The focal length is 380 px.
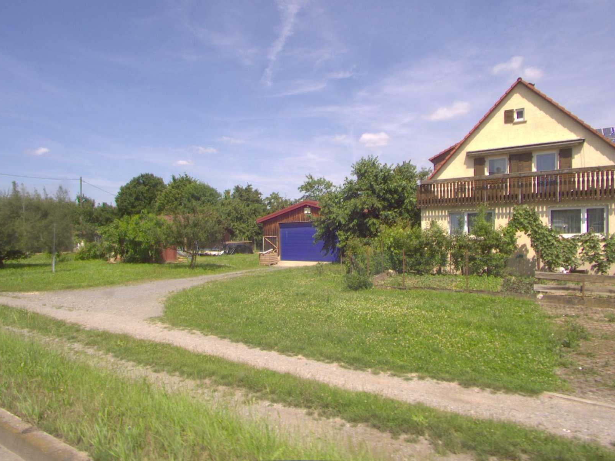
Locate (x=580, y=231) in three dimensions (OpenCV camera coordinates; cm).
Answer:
(1187, 6, 1675)

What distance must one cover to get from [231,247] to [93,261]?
16844 mm

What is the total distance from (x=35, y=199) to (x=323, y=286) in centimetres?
1602

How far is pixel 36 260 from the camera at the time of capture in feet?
92.9

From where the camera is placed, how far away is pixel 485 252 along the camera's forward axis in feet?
55.7

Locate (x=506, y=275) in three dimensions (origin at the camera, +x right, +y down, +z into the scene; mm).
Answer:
(8307, 1822, 15966)

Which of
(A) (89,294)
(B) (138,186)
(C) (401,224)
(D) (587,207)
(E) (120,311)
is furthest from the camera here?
(B) (138,186)

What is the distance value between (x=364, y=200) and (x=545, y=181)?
9.24 meters

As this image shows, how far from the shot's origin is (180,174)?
6059 centimetres

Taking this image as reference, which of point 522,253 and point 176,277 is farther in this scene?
point 176,277

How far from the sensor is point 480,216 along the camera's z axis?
731 inches

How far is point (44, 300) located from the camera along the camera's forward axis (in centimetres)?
1183

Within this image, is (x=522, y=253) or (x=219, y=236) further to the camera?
(x=219, y=236)

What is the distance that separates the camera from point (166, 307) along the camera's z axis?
1042 centimetres

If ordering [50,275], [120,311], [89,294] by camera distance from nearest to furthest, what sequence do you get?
[120,311], [89,294], [50,275]

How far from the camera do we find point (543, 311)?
9878 millimetres

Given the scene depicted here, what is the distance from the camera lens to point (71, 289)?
14.9m

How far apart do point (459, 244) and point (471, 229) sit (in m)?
2.37

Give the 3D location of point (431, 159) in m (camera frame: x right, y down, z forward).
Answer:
(7.35, -4.06, 22.66)

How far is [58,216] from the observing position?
66.1 feet

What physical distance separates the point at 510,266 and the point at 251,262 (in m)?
19.4

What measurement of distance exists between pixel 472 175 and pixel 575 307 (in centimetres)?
1099

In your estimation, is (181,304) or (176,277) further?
(176,277)
